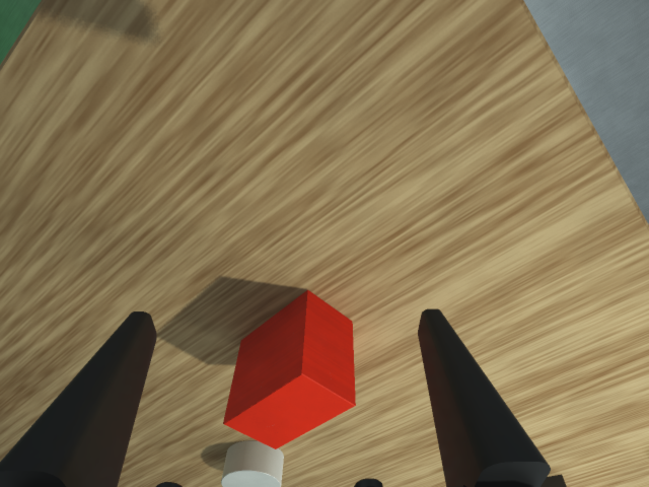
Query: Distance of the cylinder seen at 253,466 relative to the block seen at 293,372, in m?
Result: 0.204
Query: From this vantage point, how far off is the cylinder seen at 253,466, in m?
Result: 0.408
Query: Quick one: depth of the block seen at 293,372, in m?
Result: 0.257
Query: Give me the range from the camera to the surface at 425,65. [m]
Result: 0.214
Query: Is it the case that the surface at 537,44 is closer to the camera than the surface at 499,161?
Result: yes
